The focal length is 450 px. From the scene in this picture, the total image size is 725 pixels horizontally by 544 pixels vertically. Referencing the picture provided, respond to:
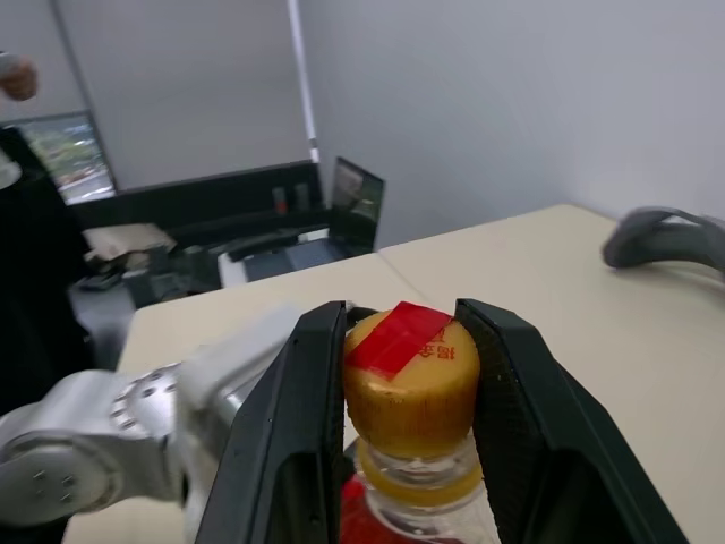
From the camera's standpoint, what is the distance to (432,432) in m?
0.079

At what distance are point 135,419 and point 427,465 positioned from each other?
0.191 meters

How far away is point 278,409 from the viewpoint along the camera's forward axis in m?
0.065

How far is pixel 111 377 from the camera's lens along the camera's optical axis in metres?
0.259

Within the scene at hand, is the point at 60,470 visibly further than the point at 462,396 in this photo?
Yes

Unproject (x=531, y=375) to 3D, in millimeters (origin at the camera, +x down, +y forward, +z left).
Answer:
(15, 67, -26)

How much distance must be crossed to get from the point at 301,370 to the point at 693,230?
25.69 inches

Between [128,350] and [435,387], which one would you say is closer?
[435,387]

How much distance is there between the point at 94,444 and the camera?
22.7 cm

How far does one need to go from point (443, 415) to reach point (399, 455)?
1.2 cm

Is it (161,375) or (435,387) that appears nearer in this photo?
(435,387)

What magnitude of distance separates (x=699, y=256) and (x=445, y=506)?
2.060 feet

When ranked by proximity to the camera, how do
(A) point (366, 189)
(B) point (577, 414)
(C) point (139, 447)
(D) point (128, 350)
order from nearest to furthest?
(B) point (577, 414)
(C) point (139, 447)
(D) point (128, 350)
(A) point (366, 189)

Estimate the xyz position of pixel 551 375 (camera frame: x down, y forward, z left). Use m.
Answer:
(0.015, 0.067, -0.029)

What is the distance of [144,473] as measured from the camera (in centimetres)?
23.1

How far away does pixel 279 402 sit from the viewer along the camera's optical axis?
0.066m

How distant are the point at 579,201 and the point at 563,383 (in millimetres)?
871

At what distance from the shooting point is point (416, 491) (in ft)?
0.317

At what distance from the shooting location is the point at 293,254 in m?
1.017

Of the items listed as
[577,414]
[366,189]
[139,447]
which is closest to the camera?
[577,414]

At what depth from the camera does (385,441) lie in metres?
0.081

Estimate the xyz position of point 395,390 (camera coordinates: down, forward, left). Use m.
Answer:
(0.020, 0.077, -0.006)
